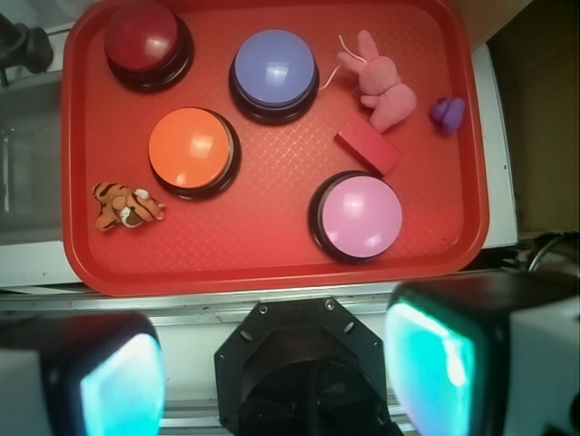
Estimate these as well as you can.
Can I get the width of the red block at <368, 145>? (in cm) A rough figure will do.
3

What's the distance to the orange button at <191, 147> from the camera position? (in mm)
251

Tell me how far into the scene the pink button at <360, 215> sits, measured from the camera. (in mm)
253

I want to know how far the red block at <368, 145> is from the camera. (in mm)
273

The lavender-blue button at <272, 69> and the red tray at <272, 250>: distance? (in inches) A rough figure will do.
6

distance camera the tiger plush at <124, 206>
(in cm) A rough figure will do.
25

